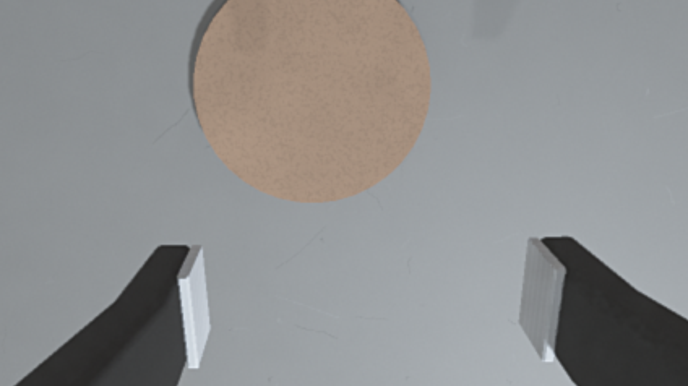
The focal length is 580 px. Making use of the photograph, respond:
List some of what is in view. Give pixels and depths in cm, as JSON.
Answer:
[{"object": "coaster", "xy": [312, 85], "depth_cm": 22.9}]

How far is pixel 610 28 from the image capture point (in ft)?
0.759

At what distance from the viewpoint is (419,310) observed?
273 millimetres

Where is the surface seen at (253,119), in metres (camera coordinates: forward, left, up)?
(0.232, 0.037, 0.030)

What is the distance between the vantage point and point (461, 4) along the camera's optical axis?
0.225 metres

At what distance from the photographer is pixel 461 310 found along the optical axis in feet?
0.898

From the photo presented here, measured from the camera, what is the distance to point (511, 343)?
11.09 inches

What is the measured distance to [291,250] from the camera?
0.848 ft

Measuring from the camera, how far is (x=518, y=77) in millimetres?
236

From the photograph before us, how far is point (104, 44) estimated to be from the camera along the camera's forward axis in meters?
0.222
